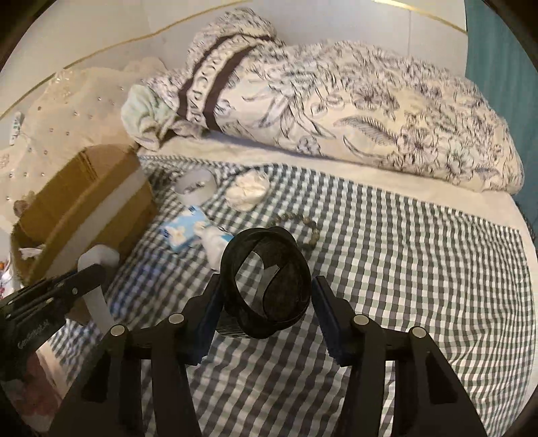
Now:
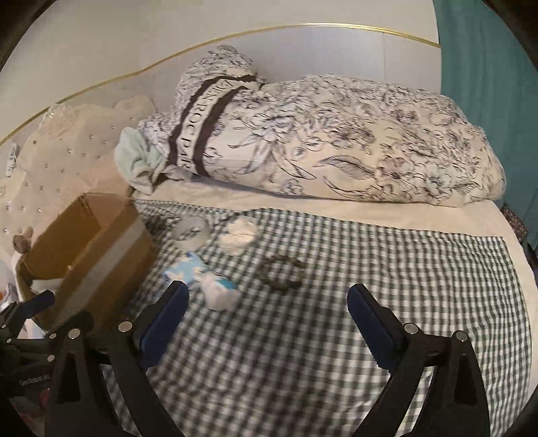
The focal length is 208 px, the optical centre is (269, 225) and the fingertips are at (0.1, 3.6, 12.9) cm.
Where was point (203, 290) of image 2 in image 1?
[205, 247]
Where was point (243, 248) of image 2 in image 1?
[252, 204]
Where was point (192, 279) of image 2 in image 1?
[194, 235]
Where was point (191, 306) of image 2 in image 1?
[191, 265]
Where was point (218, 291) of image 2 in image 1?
[220, 249]
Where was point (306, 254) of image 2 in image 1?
[321, 216]
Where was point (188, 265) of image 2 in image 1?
[189, 219]
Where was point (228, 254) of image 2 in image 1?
[235, 209]
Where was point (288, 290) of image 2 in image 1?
[299, 251]
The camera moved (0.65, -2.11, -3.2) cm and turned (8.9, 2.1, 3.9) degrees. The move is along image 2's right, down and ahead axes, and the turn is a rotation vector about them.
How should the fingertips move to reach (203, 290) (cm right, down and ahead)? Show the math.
Match in image 1: (205, 247)
Lens distortion: small
With the camera's turn undone = (205, 247) rotated by (-8.9, -2.1, -3.9) degrees = (197, 286)
Disparity in x = 197 - 203 = -6 px, too small to triangulate
Depth ≈ 28.0 cm
Right of the camera ≈ -9.5 cm
Down from the camera ≈ 9.4 cm
From the fingertips = (right, down, depth) - fingertips = (-9.5, 9.4, 28.0) - (0.1, 3.6, 12.9) = (-9.6, 5.8, 15.1) cm
Between the fingers? no
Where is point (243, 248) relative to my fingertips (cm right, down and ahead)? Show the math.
Match in image 1: (252, 204)
Lens distortion: too large to triangulate
Depth ≈ 36.0 cm
Right of the camera ≈ -4.6 cm
Down from the camera ≈ 4.1 cm
From the fingertips = (right, down, depth) - fingertips = (-4.6, 4.1, 36.0) - (0.1, 3.6, 12.9) = (-4.7, 0.5, 23.1) cm
Between the fingers? no
